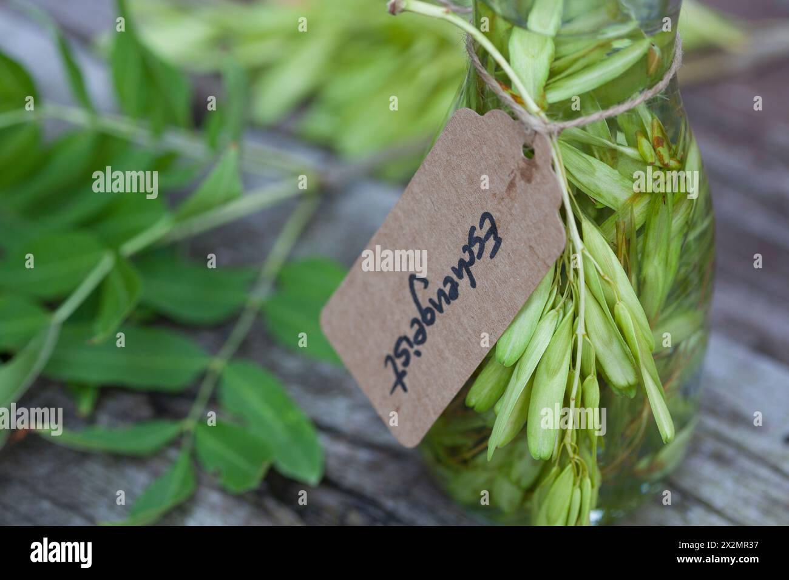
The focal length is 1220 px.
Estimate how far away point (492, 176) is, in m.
0.287
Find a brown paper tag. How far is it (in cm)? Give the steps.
Location: (456, 277)
Opposite edges: (375, 409), (522, 128)
Apparent span = √((522 - 375)² + (409 - 128)²) = 317 px
Real span ≈ 7.9 cm
Distance = focal length × real span / apparent span = 1220 × 7.9 / 317 = 30.4 cm
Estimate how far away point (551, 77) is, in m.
0.276
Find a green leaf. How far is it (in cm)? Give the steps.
Location: (129, 359)
Opposite edges: (50, 357), (208, 361)
Apparent span = √((208 - 50)² + (361 - 357)²) = 158 px
Real span ≈ 4.9 cm
Distance = focal length × real span / apparent span = 1220 × 4.9 / 158 = 37.8 cm
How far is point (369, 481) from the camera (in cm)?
36.2
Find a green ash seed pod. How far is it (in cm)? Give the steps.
Location: (550, 388)
Opposite edges: (534, 458), (570, 311)
Apparent span = √((570 - 534)² + (458 - 311)²) = 151 px
Real span ≈ 3.5 cm
Distance = focal length × real span / apparent span = 1220 × 3.5 / 151 = 28.3 cm
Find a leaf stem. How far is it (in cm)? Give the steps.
Location: (249, 311)
Opposite edges: (183, 448), (311, 195)
Apparent span = √((311 - 183)² + (448 - 195)²) = 284 px
Real span ≈ 9.5 cm
Distance = focal length × real span / apparent span = 1220 × 9.5 / 284 = 40.8 cm
